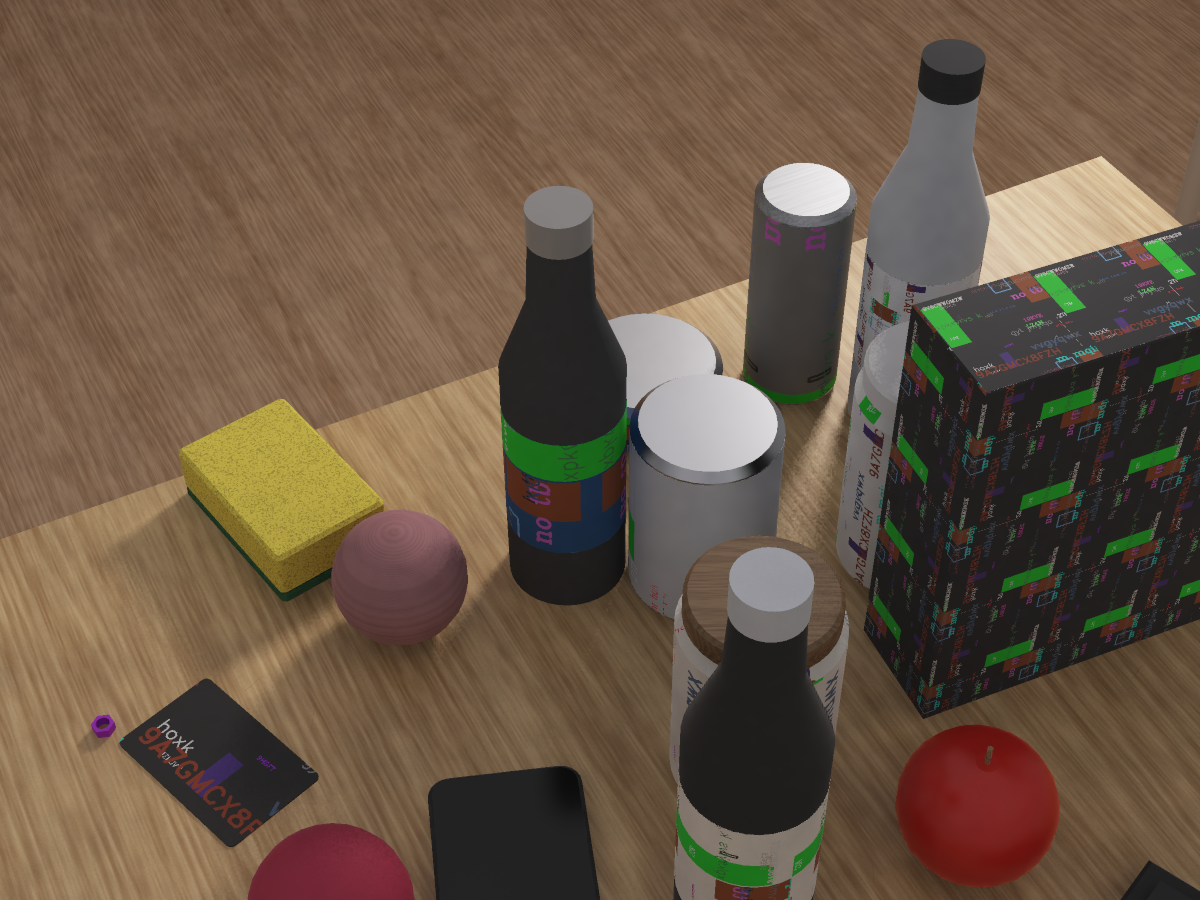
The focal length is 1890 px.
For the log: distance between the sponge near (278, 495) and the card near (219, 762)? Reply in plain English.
Estimated: 14.6 cm.
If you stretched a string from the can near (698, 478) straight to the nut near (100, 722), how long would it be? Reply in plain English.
I'd say 31.0 cm.
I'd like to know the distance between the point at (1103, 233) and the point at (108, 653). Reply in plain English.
64.4 cm or so.
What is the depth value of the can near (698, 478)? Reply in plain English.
Estimated at 87.3 cm.
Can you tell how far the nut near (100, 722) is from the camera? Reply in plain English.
Roughly 90.7 cm from the viewpoint.
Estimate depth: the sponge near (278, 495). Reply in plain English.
It's 96.7 cm away.
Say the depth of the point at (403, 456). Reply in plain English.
It's about 103.4 cm away.
